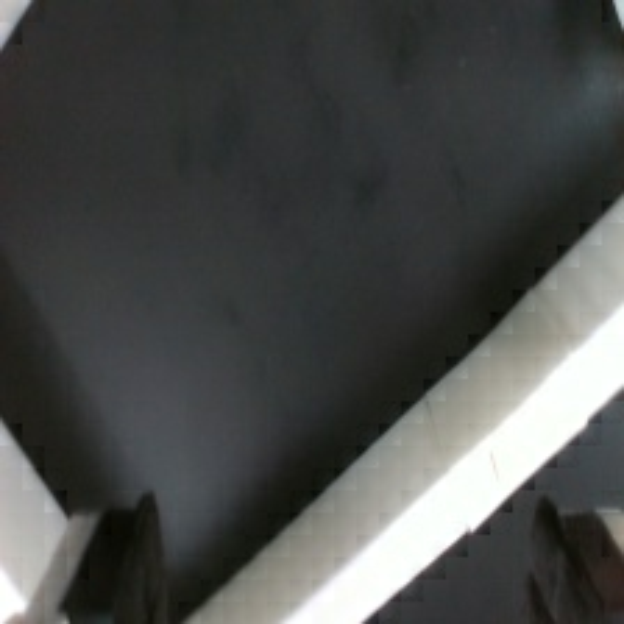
How far does the camera sit from the point at column 299, row 522?
The camera is 7.9 in from the point at column 299, row 522.
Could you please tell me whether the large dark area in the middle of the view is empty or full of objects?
Empty of objects
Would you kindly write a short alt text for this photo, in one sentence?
A blurry close-up of a dark surface bordered by pale strips, with dark gripper tips at the lower edge.
Find the real distance, not the image one, between the point at column 500, row 483 and the point at column 419, row 419.
About 1.4 in apart.
Give the depth of the point at column 419, row 419 relative to the camera.
Around 7.6 in.
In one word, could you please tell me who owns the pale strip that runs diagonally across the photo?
Unknown
